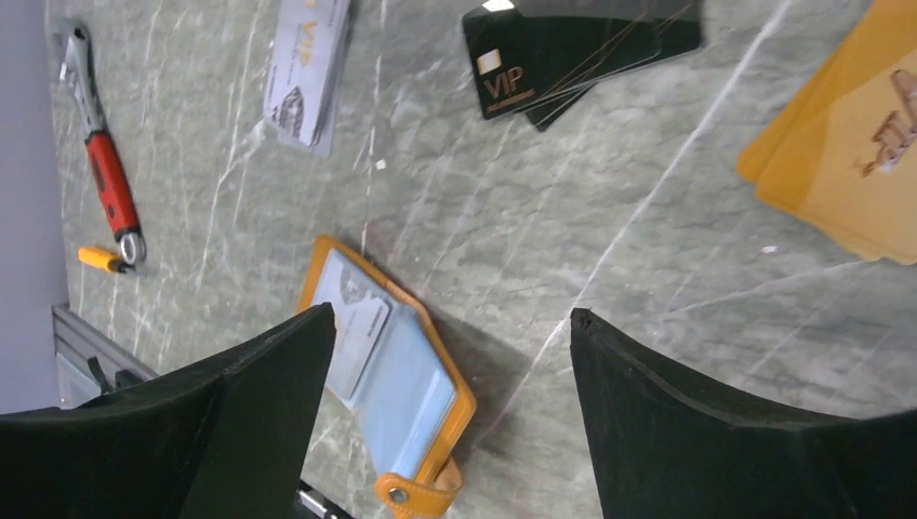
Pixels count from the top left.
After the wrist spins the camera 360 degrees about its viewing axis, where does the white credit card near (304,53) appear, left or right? left
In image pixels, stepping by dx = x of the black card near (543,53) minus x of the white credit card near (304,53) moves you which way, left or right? right
